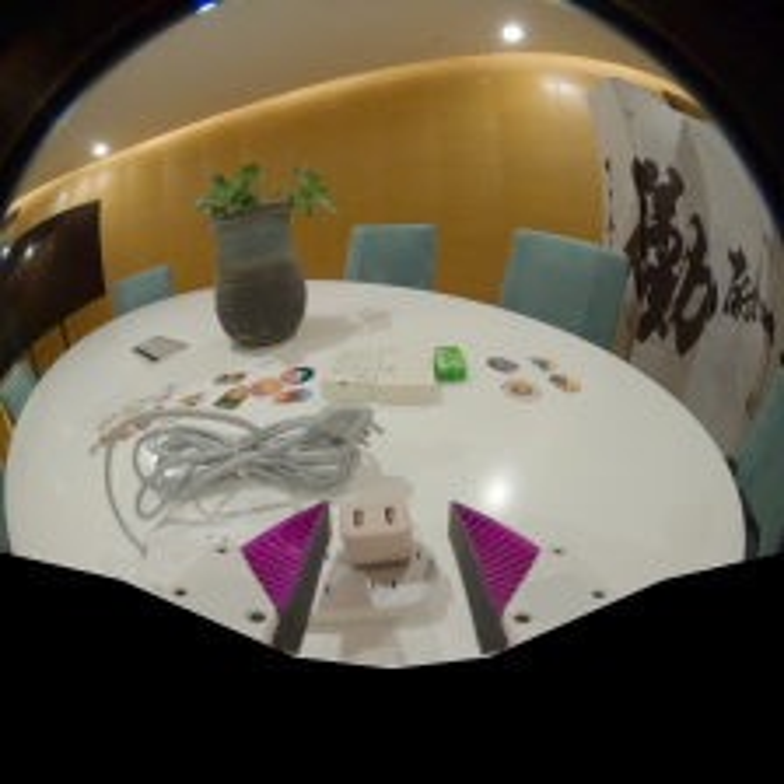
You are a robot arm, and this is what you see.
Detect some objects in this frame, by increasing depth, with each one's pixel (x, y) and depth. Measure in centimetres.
1. white power strip: [348, 593], 15.9 cm
2. gray coiled cable: [299, 453], 24.4 cm
3. green plant: [229, 197], 40.1 cm
4. white box: [351, 376], 40.1 cm
5. white box: [404, 372], 40.6 cm
6. round colorful sticker: [523, 390], 41.2 cm
7. round colorful sticker: [267, 386], 44.3 cm
8. green box: [446, 358], 45.5 cm
9. round colorful sticker: [295, 376], 46.8 cm
10. dark ceramic vase: [260, 288], 50.0 cm
11. gray notebook: [155, 348], 64.4 cm
12. teal chair: [575, 285], 85.6 cm
13. teal chair: [383, 253], 137.5 cm

